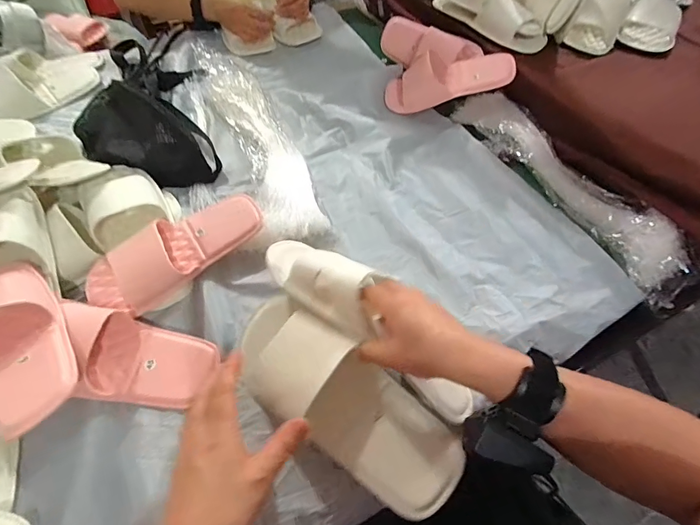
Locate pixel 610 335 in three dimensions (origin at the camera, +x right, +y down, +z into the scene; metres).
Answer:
(0.515, 0.143, 0.787)

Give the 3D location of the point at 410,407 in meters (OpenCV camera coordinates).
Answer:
(0.063, 0.149, 0.417)

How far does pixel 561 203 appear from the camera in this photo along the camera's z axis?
625 millimetres

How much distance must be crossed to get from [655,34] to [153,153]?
87.7 centimetres

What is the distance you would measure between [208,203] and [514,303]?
0.455 m

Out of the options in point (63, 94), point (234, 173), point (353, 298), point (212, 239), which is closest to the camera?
point (353, 298)

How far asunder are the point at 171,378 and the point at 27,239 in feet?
0.829

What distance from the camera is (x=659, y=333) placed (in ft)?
4.075

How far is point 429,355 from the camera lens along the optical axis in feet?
1.150

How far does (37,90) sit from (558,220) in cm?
94.3

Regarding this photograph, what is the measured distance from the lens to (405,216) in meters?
0.600

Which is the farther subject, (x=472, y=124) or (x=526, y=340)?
(x=472, y=124)

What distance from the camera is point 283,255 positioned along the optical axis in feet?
1.542

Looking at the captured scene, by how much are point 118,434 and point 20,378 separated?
0.110 metres

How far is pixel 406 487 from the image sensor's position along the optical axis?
0.389 m

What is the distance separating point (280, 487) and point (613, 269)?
0.515 metres

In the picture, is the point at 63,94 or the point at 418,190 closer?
the point at 418,190

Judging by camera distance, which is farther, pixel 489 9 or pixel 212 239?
pixel 489 9

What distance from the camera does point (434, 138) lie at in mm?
700

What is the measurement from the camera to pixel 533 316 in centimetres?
49.9

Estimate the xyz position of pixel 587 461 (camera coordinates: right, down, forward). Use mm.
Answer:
(200, 166, 338)

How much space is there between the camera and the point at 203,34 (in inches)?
34.43

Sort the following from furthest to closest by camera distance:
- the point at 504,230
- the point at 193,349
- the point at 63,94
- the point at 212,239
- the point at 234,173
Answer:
the point at 63,94
the point at 234,173
the point at 504,230
the point at 212,239
the point at 193,349
